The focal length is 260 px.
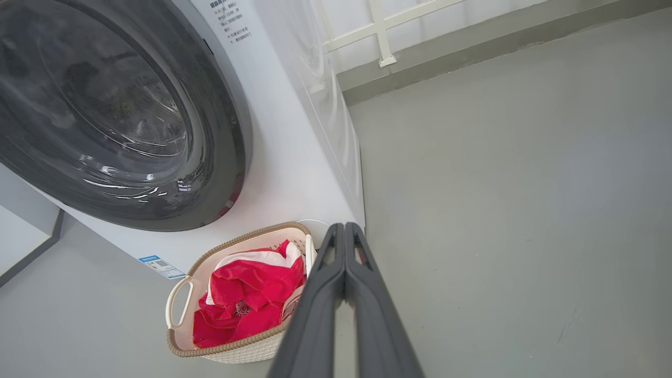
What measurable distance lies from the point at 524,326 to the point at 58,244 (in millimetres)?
2072

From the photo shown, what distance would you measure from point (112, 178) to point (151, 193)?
89 mm

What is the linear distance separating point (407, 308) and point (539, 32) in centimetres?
111.1

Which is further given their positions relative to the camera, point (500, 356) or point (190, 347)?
point (190, 347)

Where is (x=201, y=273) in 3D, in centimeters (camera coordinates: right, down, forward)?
(-29.4, 14.7, 55.8)

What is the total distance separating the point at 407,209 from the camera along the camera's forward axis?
631 millimetres

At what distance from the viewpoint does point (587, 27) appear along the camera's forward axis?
0.860m

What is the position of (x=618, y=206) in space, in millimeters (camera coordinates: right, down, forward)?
(503, 2, 443)

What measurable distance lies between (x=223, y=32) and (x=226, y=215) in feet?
1.109

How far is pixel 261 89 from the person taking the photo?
0.358 meters

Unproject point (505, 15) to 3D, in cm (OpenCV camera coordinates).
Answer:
(69.3, -78.3, 103.9)

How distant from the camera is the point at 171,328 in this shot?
45.7cm

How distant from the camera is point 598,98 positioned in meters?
0.629

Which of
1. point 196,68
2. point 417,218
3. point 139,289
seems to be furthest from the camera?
point 139,289

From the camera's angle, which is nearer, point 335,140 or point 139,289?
point 335,140

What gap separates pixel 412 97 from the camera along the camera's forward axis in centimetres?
101.0

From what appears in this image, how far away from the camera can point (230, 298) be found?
46.3 centimetres

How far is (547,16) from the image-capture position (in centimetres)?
92.1

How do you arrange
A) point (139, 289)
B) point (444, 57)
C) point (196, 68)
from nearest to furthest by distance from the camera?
point (196, 68), point (139, 289), point (444, 57)

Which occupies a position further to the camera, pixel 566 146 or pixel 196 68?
pixel 566 146

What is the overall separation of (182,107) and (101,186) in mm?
286

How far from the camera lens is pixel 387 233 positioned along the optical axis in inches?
23.73

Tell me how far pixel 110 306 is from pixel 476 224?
43.06 inches
